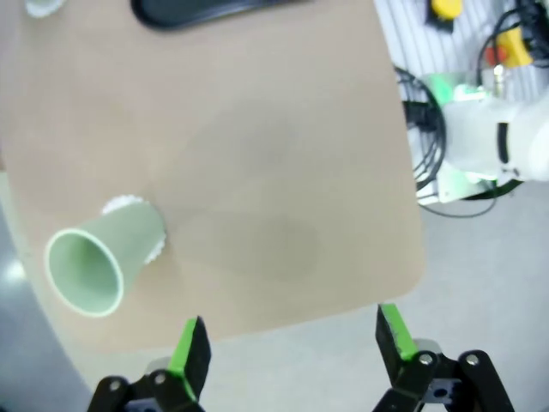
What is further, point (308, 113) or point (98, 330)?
point (98, 330)

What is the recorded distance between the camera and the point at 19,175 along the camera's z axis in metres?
0.366

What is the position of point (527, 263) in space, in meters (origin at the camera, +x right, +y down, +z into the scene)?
(1.418, 0.291, 1.328)

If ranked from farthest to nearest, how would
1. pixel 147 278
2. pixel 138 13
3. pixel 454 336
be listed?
pixel 454 336
pixel 147 278
pixel 138 13

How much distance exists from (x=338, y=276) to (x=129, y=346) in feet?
1.160

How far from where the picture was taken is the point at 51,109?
345 millimetres

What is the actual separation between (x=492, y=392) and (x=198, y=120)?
0.372 meters

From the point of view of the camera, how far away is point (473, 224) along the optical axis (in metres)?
1.258

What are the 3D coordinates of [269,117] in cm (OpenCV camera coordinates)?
(-0.6, -11.2, 36.2)

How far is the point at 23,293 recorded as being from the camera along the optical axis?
1355 millimetres

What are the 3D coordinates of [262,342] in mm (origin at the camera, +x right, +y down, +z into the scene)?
(-61, 648, 1451)

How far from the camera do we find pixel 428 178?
490mm

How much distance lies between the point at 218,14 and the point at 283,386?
5.605 ft

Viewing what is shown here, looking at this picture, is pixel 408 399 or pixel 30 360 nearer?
pixel 408 399

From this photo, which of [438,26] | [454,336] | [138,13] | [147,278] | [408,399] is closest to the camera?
[408,399]

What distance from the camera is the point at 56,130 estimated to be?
35.3cm

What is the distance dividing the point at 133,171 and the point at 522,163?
1.656 ft

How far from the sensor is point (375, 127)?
0.367m

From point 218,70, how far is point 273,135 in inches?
4.08

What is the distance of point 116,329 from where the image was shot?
1.425 ft

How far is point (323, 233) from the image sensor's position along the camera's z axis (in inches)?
15.76

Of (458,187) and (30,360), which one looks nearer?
(458,187)

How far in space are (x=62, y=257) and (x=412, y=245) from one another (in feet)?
1.416
